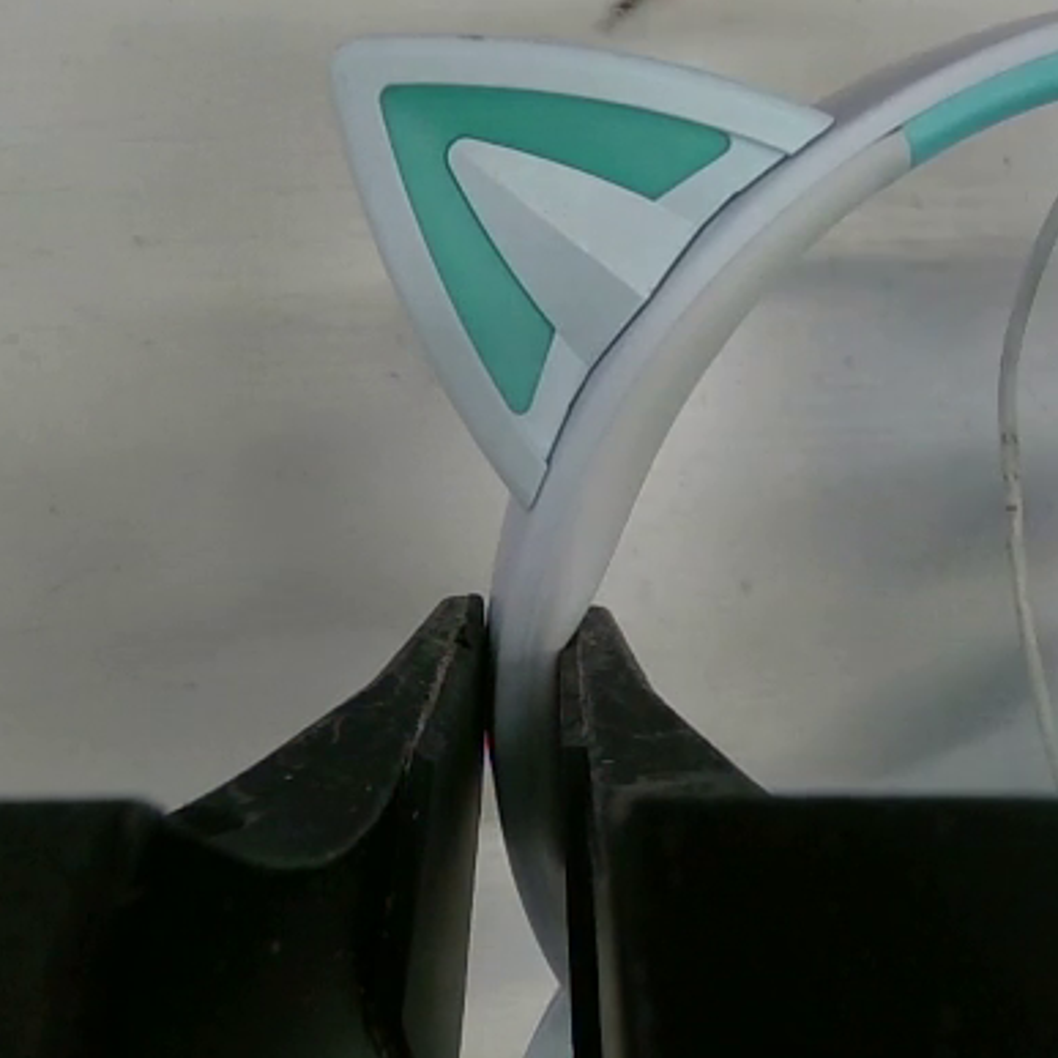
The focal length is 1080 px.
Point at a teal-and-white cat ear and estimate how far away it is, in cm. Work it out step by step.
Location: (537, 176)
Endpoints: (345, 50), (653, 292)
Span in the image = √((653 − 345)² + (292 − 50)²) = 392 px
Real span ≈ 4.1 cm
Depth = focal length × real span ÷ span in the image = 1080 × 4.1 ÷ 392 = 11.3 cm
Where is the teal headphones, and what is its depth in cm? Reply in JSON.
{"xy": [583, 211], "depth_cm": 11.6}
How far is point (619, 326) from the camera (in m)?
0.118
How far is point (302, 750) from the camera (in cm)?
9.3
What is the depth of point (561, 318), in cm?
11.9
